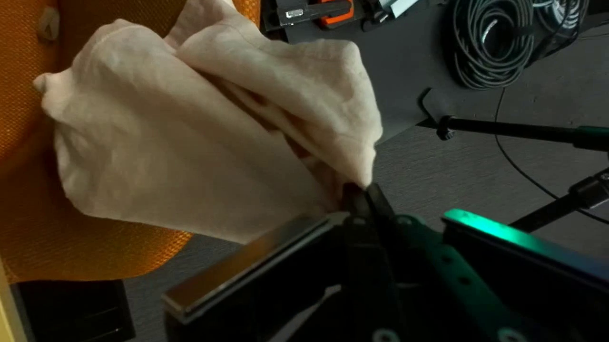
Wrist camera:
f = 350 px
[request] Pixel column 107, row 126 is how far from the camera, in millimeters?
[reply] 193 millimetres.
[request] Any idea how far the orange chair seen at column 95, row 251 is from pixel column 107, row 126, in millimeters?
[reply] It's about 226 millimetres.
[request] Tell me how far into the scene pixel column 146, row 107 sits, measured from the camera. Give it in millimeters.
[reply] The camera is 185 millimetres from pixel column 146, row 107.
[request] Find the distance between pixel column 209, row 108 and pixel column 528, row 204. Give it in millimeters.
[reply] ~2302 millimetres
